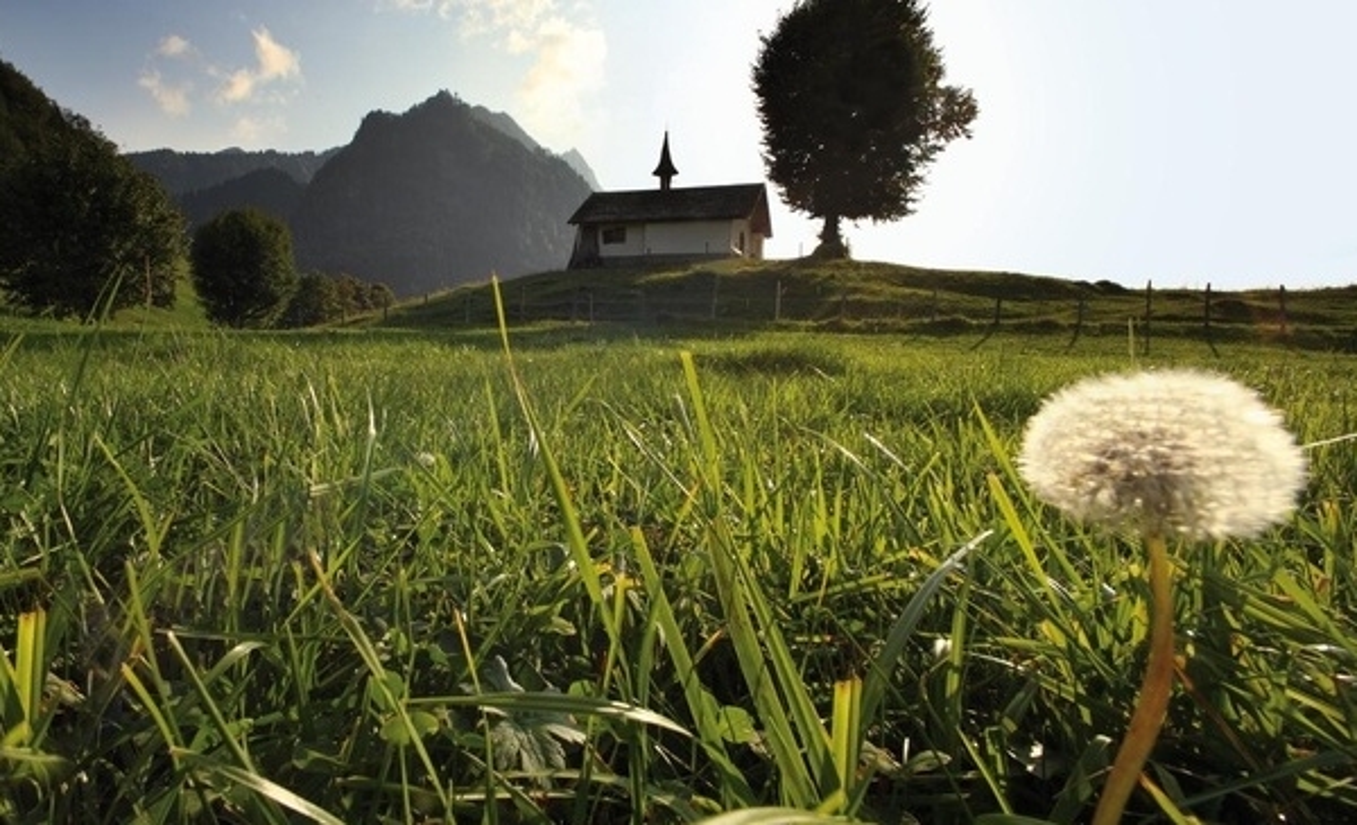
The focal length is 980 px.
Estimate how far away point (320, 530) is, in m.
0.177
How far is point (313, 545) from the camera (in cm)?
17.7
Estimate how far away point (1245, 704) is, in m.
0.170
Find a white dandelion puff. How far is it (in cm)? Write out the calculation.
Location: (1163, 455)
Edges: (1023, 441), (1303, 469)
Span in the image = sqrt((1303 - 1023)^2 + (469 - 441)^2) = 281 px
Physical span ≈ 4.8 cm
Distance from the camera = focal length * physical span / span in the image = 980 * 4.8 / 281 = 16.7 cm
